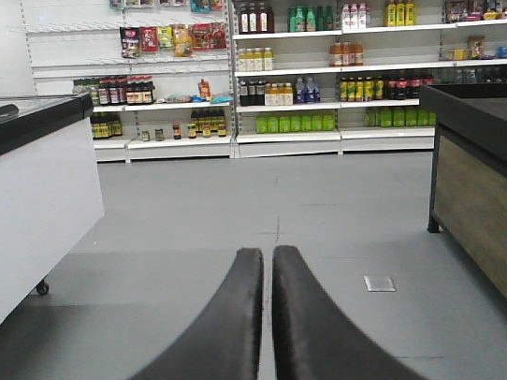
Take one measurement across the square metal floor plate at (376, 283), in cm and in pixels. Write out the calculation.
True size ≈ 11.1 cm
Endpoints: (366, 283), (393, 283)
Size in pixels = 393 - 366 = 27 px
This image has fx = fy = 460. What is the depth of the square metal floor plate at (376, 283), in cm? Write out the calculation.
Distance = focal length × true size / size in pixels = 460 × 11.1 / 27 = 189.1 cm
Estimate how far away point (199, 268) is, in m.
2.121
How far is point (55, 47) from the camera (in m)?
4.100
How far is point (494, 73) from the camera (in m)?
3.849
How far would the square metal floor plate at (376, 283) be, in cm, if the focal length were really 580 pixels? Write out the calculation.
Distance = focal length × true size / size in pixels = 580 × 11.1 / 27 = 238.4 cm
